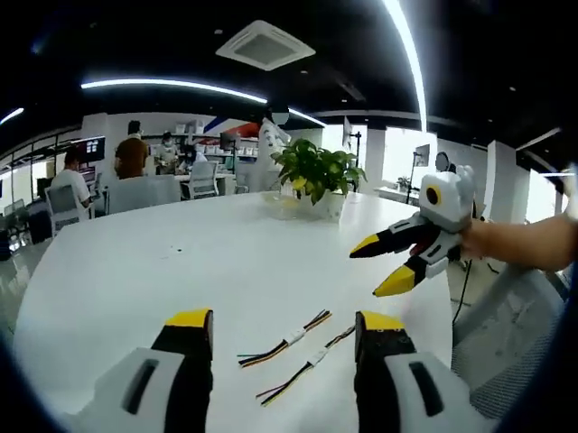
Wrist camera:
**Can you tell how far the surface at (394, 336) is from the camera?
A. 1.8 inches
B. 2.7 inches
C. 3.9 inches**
B.

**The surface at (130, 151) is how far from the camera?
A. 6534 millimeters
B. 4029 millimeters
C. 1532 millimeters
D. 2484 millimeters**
C.

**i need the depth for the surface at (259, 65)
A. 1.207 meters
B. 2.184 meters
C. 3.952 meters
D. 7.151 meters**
B.

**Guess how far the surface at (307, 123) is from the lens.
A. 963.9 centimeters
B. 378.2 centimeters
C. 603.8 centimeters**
C.

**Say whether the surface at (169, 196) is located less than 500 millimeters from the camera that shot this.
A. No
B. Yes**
A.

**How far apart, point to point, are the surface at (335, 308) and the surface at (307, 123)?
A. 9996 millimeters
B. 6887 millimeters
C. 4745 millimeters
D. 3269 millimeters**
B.

